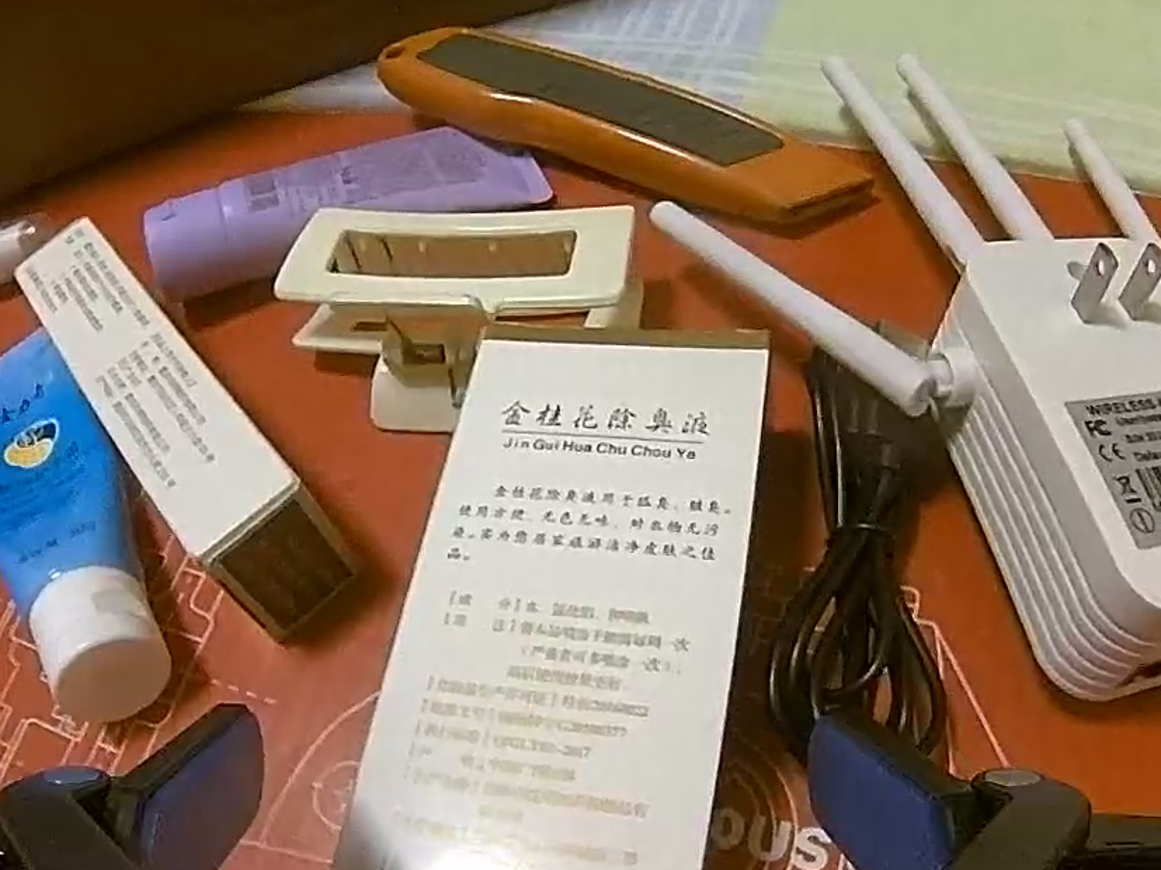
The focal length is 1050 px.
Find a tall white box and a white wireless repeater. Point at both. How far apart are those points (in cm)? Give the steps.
Tall white box: at (587, 625), depth ~ 17.4 cm
White wireless repeater: at (1120, 456), depth ~ 16.2 cm
Offset in the image plane ~ 9.7 cm
Depth offset = 17.4 - 16.2 = 1.2 cm
Distance = sqrt(offset in the image plane**2 + depth offset**2) = sqrt(9.7**2 + 1.2**2) = 9.8 cm
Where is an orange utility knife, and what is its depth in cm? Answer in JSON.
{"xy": [622, 126], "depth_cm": 26.6}
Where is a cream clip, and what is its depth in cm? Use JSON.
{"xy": [461, 281], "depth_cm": 23.4}
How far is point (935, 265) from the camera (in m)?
0.245
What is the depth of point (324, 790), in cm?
20.4
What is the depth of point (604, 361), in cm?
20.4
